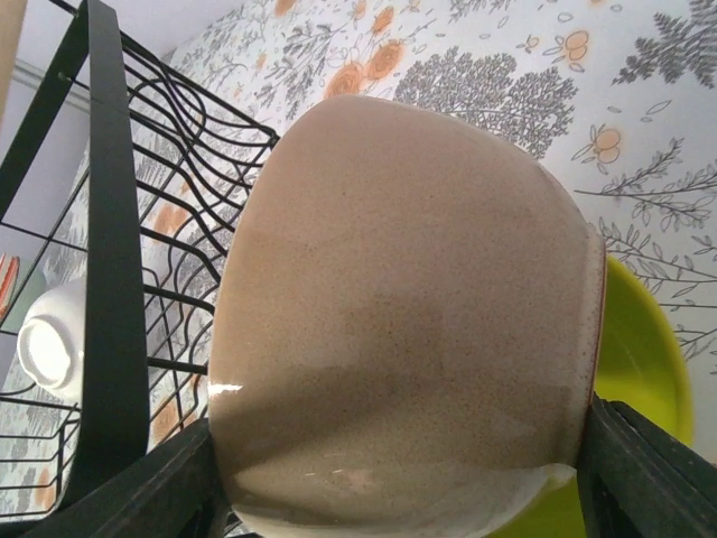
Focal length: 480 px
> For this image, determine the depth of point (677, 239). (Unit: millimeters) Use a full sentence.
Seen from the camera, point (677, 239) lies at a depth of 171 millimeters.
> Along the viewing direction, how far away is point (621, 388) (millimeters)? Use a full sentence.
The camera sees point (621, 388) at a depth of 165 millimeters.
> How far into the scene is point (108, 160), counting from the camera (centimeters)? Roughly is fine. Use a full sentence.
Point (108, 160) has a depth from the camera of 17 centimeters.
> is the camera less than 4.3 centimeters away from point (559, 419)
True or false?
False.
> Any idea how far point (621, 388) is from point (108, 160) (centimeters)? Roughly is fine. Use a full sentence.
Measured in 3D, the distance from point (621, 388) to point (108, 160) is 20 centimeters.
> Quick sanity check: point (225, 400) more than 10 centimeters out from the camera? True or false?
False.
